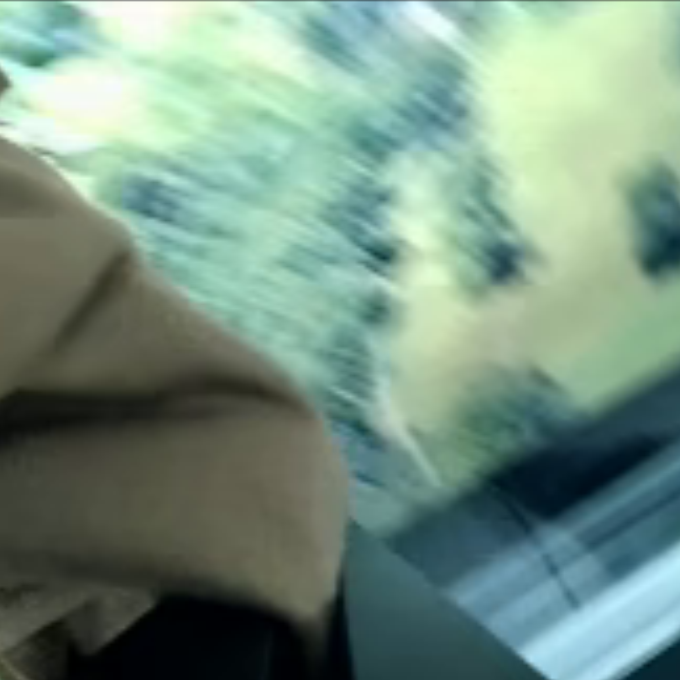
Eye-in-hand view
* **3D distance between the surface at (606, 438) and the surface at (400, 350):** 99 mm.
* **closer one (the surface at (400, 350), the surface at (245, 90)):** The surface at (245, 90).
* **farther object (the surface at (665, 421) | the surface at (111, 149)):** The surface at (665, 421).
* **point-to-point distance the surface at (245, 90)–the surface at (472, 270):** 98 mm.
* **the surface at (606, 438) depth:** 373 mm.
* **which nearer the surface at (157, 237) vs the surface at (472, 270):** The surface at (157, 237).
